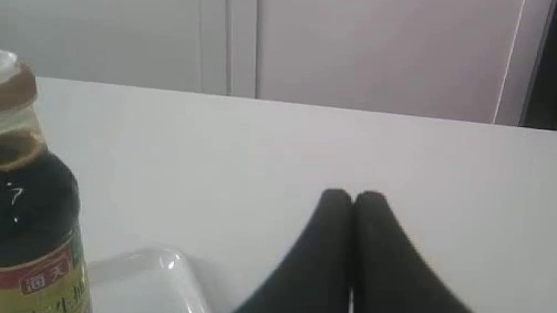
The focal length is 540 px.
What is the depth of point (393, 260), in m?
0.087
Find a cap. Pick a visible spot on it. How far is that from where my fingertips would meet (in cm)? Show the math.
Where the fingertips would meet: at (350, 233), depth ≈ 12.0 cm
Cap: at (18, 83), depth ≈ 27.0 cm
Forward = object depth - fingertip depth = 27.0 - 12.0 = 15.0 cm
Right of the fingertips ≈ -16.3 cm
Down from the fingertips ≈ -3.4 cm
Straight-line distance = √(forward² + right² + down²) = √(15.0² + (-16.3)² + (-3.4)²) = 22.4 cm
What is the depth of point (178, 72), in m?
1.285
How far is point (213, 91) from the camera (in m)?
1.297
